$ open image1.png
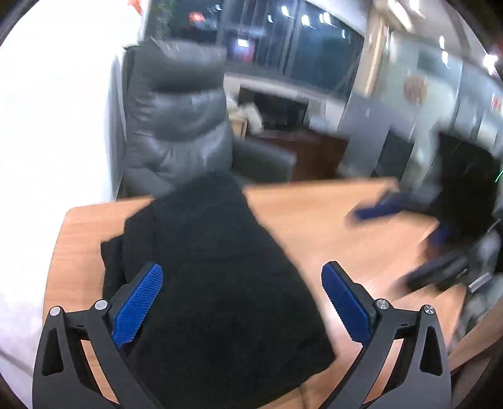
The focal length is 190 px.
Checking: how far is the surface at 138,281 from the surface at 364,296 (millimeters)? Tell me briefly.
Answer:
Best guess: 116 mm.
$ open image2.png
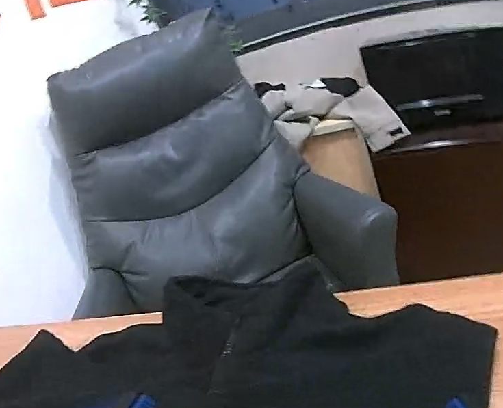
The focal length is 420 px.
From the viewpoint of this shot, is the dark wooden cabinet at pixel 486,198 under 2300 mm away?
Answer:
yes
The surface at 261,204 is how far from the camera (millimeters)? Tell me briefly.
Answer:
Maybe 1089 mm.
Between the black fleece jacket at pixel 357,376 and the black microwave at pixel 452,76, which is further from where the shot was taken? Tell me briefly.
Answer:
The black microwave is further away.
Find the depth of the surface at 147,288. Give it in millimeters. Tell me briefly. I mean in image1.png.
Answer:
The depth is 92 mm.
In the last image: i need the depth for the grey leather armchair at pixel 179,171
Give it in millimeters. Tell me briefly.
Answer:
I'd say 1088 mm.
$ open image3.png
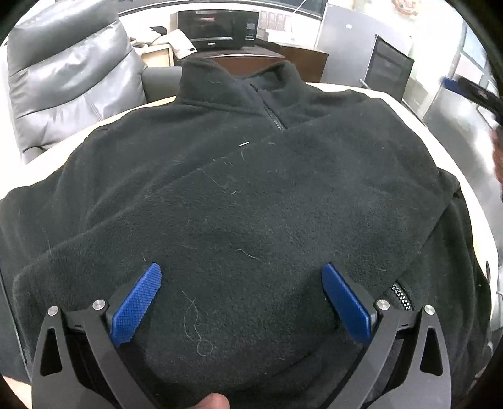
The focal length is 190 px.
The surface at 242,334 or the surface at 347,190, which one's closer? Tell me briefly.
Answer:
The nearer one is the surface at 242,334.
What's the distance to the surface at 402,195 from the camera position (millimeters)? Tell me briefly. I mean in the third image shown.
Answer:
It's 144 mm away.
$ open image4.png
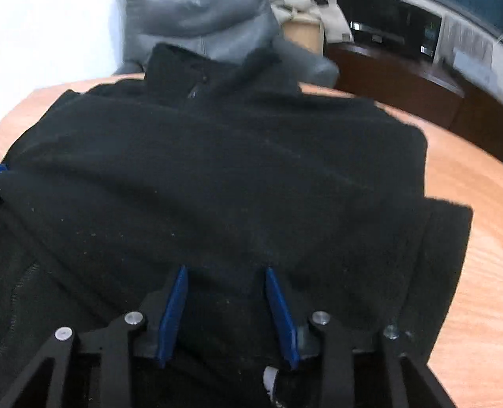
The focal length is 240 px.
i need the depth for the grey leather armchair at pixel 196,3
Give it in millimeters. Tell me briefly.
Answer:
It's roughly 643 mm from the lens.
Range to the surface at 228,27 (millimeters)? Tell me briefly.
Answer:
Roughly 729 mm.
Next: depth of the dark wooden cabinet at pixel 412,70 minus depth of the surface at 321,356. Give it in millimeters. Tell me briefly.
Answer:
It's 702 mm deeper.
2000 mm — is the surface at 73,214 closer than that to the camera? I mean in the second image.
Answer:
yes
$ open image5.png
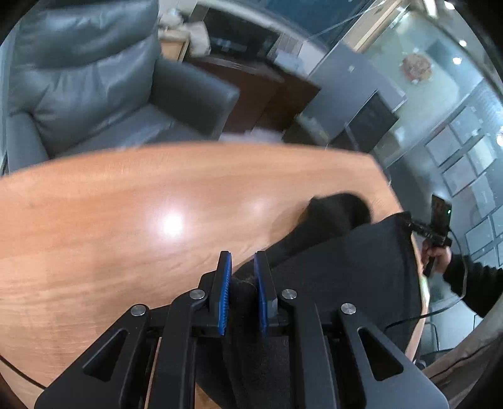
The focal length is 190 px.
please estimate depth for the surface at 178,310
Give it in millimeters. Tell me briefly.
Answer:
Approximately 63 mm.
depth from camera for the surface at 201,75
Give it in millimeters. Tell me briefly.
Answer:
Close to 562 mm.
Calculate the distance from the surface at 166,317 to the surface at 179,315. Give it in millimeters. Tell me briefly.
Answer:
Somewhere around 11 mm.
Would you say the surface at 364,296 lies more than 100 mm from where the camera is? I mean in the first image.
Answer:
no
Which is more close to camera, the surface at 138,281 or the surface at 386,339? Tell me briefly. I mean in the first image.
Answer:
That would be the surface at 386,339.
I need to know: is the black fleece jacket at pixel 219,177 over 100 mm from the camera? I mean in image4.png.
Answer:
yes
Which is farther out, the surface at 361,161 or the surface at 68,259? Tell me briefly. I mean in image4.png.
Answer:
The surface at 361,161 is further away.
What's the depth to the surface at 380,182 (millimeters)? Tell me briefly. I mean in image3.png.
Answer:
About 150 mm from the camera.
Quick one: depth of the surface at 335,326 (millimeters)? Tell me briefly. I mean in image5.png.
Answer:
Close to 60 mm.
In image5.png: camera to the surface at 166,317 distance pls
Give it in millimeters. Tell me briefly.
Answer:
The surface at 166,317 sits about 65 mm away.
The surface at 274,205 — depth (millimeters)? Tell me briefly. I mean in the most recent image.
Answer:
277 mm, roughly.
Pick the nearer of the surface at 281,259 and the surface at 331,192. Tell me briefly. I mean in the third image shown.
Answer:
Pretty sure it's the surface at 281,259.
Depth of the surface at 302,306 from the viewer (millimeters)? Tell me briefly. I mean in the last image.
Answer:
Roughly 66 mm from the viewpoint.
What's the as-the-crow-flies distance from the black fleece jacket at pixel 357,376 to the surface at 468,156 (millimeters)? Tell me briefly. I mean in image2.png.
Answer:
About 1019 mm, straight-line.
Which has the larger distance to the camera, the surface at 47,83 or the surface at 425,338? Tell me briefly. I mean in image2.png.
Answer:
It would be the surface at 47,83.
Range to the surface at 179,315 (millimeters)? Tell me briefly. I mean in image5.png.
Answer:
Estimated at 60 mm.
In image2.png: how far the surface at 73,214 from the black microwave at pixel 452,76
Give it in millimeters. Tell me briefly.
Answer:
Around 1243 mm, point to point.
